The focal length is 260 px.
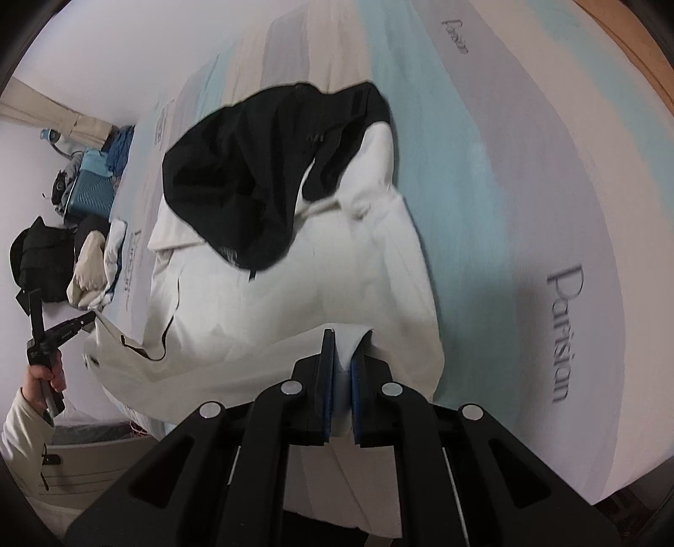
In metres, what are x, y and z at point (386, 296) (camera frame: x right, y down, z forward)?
(0.042, 0.022, 0.252)

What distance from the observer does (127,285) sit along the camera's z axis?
0.563 meters

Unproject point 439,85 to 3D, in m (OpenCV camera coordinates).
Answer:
(0.146, -0.292, 0.298)

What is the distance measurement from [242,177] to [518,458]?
14.81 inches

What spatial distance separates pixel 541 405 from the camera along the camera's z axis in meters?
0.183

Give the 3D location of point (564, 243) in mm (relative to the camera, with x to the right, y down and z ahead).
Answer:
(231, -33, 197)

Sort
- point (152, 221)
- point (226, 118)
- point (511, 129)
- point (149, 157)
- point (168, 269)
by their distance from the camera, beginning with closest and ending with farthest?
point (511, 129) < point (226, 118) < point (168, 269) < point (152, 221) < point (149, 157)

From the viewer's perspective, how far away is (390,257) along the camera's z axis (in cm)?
25.4

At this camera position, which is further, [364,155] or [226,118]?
[226,118]

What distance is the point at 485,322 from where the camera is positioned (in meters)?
0.227

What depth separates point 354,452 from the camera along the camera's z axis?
0.813 feet

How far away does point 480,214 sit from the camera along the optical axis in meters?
0.247

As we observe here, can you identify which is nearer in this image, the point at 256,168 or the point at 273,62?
the point at 256,168

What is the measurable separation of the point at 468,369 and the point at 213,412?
23.9 centimetres

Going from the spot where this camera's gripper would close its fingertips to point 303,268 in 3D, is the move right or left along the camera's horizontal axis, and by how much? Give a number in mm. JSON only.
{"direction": "left", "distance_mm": 51}

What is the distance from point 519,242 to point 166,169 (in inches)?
17.79

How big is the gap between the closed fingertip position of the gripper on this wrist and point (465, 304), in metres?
0.163

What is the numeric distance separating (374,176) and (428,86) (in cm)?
20.9

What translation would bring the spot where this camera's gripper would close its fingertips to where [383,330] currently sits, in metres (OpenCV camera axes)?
(0.037, 0.019, 0.120)

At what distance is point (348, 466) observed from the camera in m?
0.246

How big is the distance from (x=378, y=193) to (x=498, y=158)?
0.516 ft

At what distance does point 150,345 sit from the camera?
43.7cm

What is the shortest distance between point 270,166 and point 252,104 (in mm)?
137

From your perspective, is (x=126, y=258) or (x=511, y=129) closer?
(x=511, y=129)

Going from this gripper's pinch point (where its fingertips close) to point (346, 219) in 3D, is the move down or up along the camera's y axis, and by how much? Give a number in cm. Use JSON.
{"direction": "up", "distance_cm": 9.9}

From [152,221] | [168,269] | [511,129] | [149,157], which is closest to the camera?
[511,129]

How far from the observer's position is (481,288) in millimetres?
234
